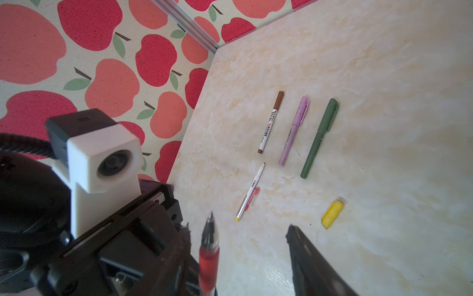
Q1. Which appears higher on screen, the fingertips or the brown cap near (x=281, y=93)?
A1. the brown cap near (x=281, y=93)

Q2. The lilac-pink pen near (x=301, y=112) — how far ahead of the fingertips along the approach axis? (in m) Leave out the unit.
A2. 0.25

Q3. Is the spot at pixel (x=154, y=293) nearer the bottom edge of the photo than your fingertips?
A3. yes

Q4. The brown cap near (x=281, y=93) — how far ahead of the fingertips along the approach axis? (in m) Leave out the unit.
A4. 0.32

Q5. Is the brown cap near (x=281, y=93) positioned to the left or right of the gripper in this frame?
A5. right

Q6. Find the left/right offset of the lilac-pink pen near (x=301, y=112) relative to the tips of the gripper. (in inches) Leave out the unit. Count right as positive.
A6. 5

